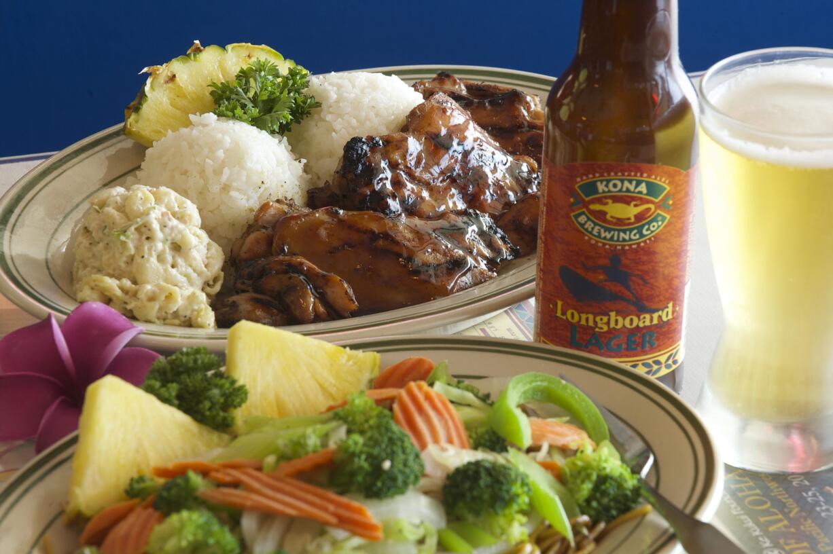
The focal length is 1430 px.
### camera to the carrot slice near (x=339, y=504) distance pls
A: 84.1 cm
B: 53.0 cm
B: 53.0 cm

### Between the steamed vegetable near (x=542, y=392) and the fork near (x=664, y=506), what's the distance?
A: 8.6 cm
B: 4.1 cm
A: 8.6 cm

### If I'm looking through this camera, how far away is the steamed vegetable near (x=542, y=392)?
A: 14.2 cm
B: 38.2 cm
C: 62.6 cm
D: 23.3 cm
C: 62.6 cm

### Point (x=153, y=294) is further than the fork near (x=664, y=506) by how much?
A: 45.5 cm
B: 26.5 cm
B: 26.5 cm

### Which of these two is further from the camera: the crinkle cut carrot near (x=295, y=502), point (x=793, y=376)?
A: point (x=793, y=376)
B: the crinkle cut carrot near (x=295, y=502)
A: point (x=793, y=376)

### What's the distance between the crinkle cut carrot near (x=295, y=502) and the carrot slice near (x=339, y=504)?
A: 1.6 cm
B: 5.8 cm
C: 11.0 cm
D: 3.0 cm
A: 1.6 cm

### How far is point (x=269, y=314) from me, looking through this camera?
A: 38.7 cm
B: 83.8 cm
C: 17.9 cm
D: 8.3 cm
B: 83.8 cm

### Could you work out the distance between point (x=160, y=341) and point (x=153, y=294)?
A: 6.1 cm
B: 2.9 cm
C: 1.4 cm
A: 6.1 cm

